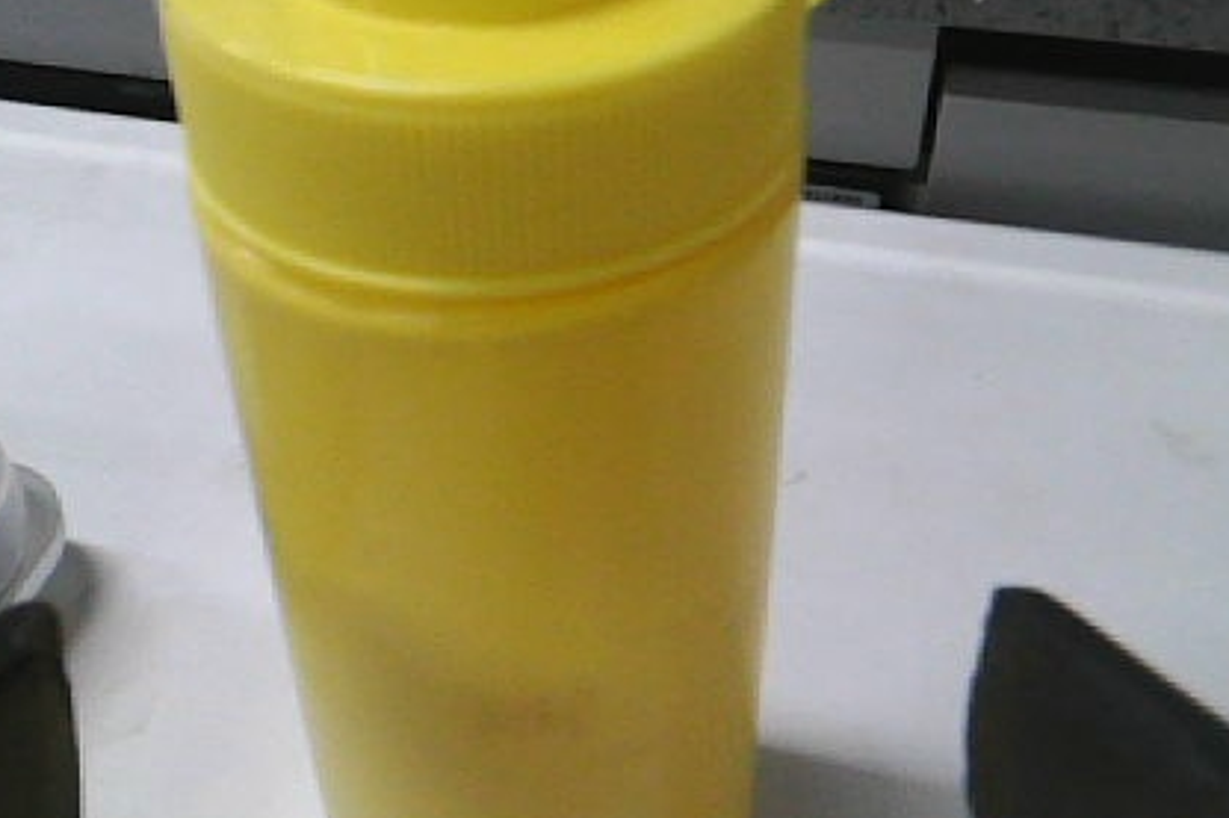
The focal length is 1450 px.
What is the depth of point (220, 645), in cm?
27.8
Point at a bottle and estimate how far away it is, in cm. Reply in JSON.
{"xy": [485, 31], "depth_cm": 12.1}
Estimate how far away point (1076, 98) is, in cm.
36.0
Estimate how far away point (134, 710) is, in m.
0.267
